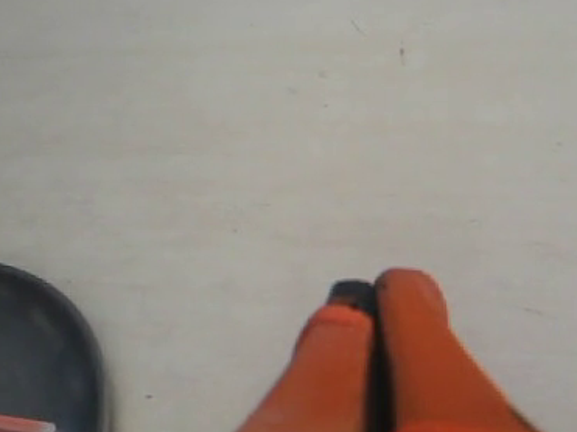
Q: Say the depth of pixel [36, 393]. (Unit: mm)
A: 350 millimetres
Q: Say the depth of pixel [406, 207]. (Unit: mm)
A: 397 millimetres
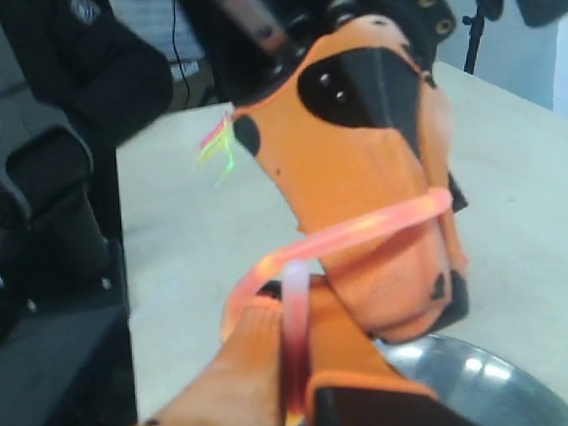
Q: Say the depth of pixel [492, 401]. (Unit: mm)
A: 376 millimetres
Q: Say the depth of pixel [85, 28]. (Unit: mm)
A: 837 millimetres
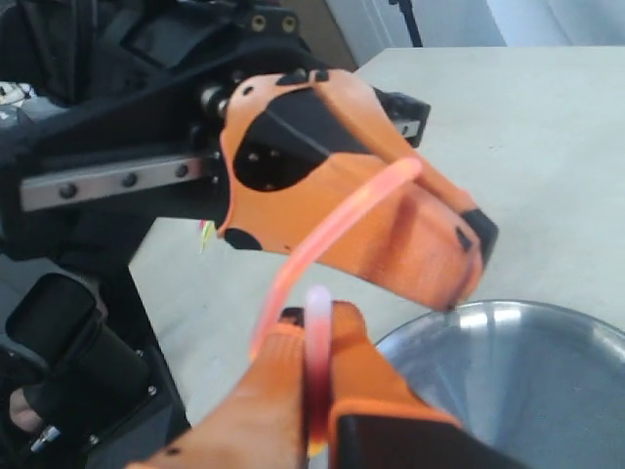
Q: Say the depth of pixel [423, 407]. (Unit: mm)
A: 76 millimetres
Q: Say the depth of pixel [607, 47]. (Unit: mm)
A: 664 millimetres
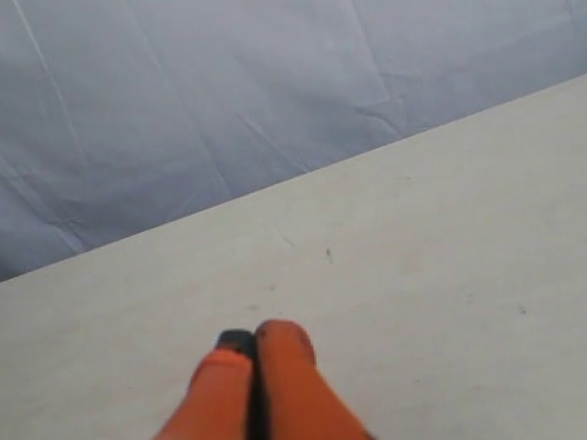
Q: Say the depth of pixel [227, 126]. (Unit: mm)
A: 810 millimetres
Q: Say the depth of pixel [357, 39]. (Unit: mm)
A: 751 millimetres
